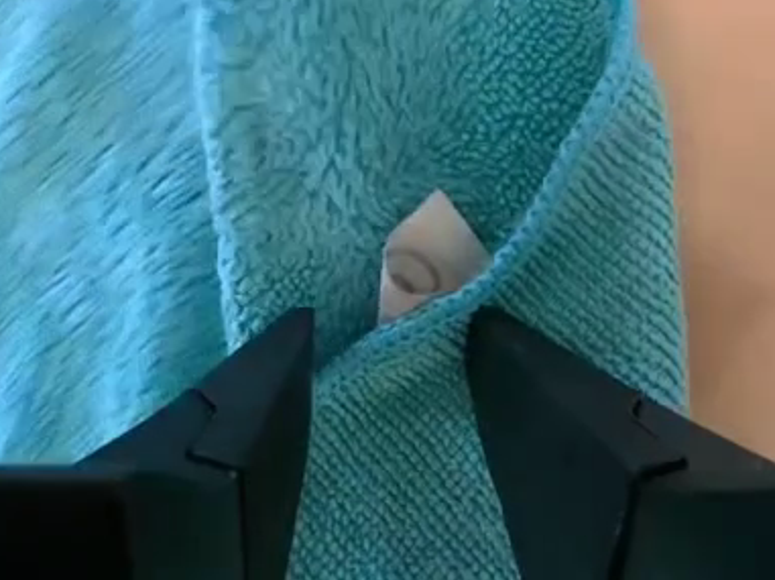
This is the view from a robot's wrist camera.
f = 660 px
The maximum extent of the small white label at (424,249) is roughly 1.9 centimeters.
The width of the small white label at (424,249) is 1.3 centimeters.
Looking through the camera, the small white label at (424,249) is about 11.3 centimeters away.
